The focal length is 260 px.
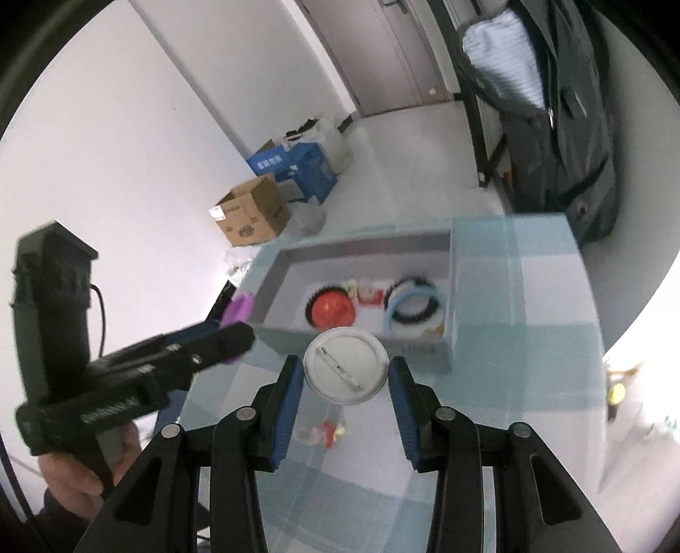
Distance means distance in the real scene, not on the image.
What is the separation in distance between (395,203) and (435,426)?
3.587ft

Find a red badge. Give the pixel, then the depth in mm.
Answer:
[334, 311], 257 mm

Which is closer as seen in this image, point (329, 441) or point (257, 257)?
point (329, 441)

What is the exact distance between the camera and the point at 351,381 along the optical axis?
0.400 ft

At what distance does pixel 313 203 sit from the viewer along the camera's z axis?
1210 mm

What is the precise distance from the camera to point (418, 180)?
3.602ft

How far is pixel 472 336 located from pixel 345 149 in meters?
1.561

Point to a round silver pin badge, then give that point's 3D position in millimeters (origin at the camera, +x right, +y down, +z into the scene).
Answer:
[345, 367], at (-1, 36, 126)

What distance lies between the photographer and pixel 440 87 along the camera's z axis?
1.584 m

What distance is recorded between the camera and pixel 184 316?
3.129 feet

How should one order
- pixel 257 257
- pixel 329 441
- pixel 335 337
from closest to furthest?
pixel 335 337, pixel 329 441, pixel 257 257

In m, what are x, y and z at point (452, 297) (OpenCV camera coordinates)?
(0.071, 0.002, 0.169)

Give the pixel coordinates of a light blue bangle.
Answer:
[410, 298]

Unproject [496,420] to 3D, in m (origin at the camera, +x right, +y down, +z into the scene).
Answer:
(0.107, 0.090, 0.151)

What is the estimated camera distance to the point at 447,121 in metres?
1.416

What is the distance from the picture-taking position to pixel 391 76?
1637 mm

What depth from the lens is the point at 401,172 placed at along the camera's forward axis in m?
1.201

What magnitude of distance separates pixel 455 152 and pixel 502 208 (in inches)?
21.48

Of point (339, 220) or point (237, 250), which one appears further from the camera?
point (339, 220)

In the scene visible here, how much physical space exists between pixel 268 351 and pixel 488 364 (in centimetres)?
22.5
